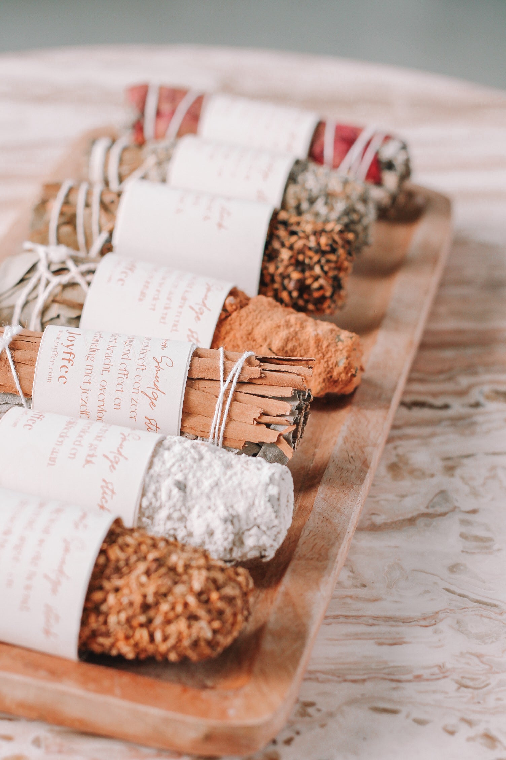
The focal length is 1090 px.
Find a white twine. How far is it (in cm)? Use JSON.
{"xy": [221, 398], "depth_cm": 32.9}
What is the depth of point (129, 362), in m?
0.331
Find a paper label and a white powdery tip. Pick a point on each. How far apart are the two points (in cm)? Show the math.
Paper label: pixel (112, 378), depth ≈ 33.0 cm
White powdery tip: pixel (216, 500), depth ≈ 30.6 cm
Gap across the image ≈ 4.7 cm
Depth gap = 33.0 − 30.6 = 2.4 cm
Straight-line distance = √(gap across the image² + depth gap²) = √(4.7² + 2.4²) = 5.3 cm
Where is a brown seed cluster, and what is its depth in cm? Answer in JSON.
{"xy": [161, 599], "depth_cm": 28.4}
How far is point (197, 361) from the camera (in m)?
0.334
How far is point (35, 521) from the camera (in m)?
0.293
